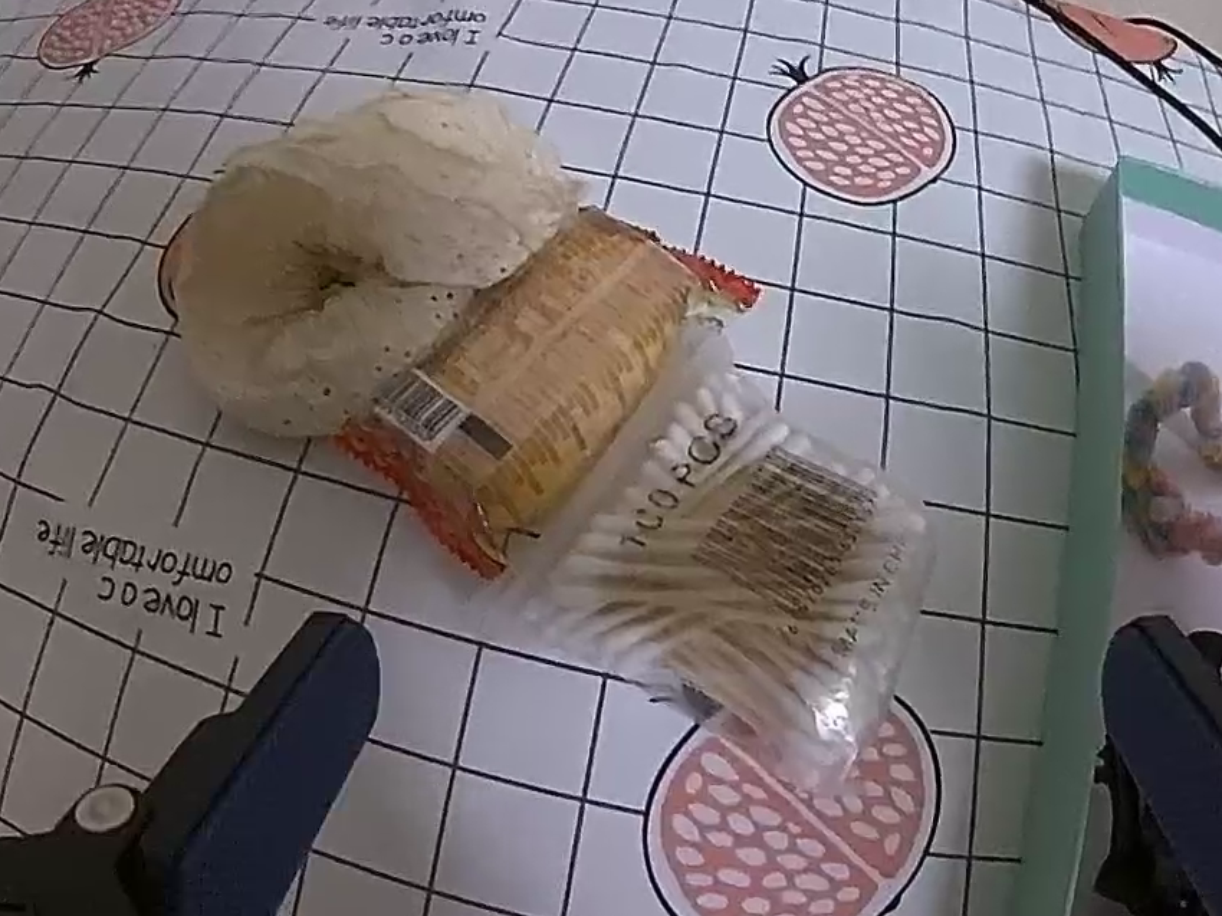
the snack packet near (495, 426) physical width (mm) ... 47
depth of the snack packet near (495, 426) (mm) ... 189
